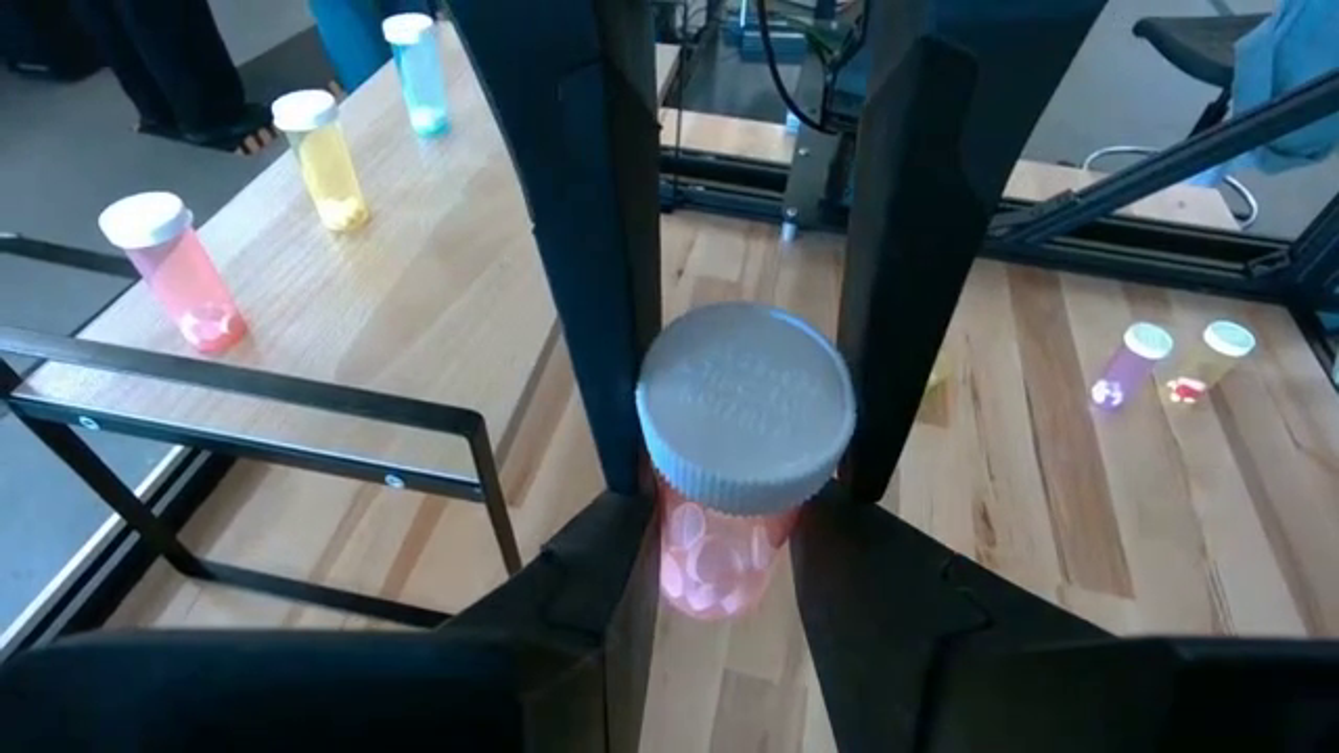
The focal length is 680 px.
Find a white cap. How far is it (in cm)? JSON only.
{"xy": [745, 396], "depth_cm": 7.9}
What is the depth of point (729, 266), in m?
0.57
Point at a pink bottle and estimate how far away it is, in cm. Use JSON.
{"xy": [147, 220], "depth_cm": 24.5}
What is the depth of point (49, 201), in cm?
200.3
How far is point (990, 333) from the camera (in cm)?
52.2
